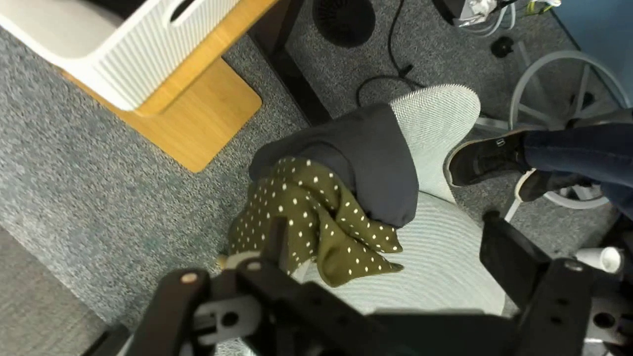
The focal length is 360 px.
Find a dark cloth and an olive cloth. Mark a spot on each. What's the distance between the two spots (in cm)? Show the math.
Dark cloth: pixel (357, 145), depth ≈ 32.2 cm
Olive cloth: pixel (337, 239), depth ≈ 34.7 cm
Offset in the image plane ≈ 8.9 cm
Depth offset = 34.7 - 32.2 = 2.5 cm
Total distance = sqrt(offset in the image plane^2 + depth offset^2) = sqrt(8.9^2 + 2.5^2) = 9.2 cm
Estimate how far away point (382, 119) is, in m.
0.341
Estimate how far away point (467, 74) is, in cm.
133.8
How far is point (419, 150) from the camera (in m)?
0.462
